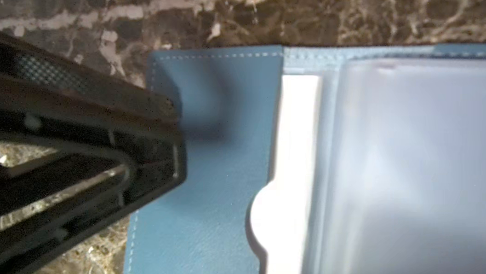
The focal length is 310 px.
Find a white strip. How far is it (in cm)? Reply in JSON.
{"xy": [294, 162], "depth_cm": 10.0}
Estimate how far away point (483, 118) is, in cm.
8.0
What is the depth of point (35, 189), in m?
0.10
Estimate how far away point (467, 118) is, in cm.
8.1
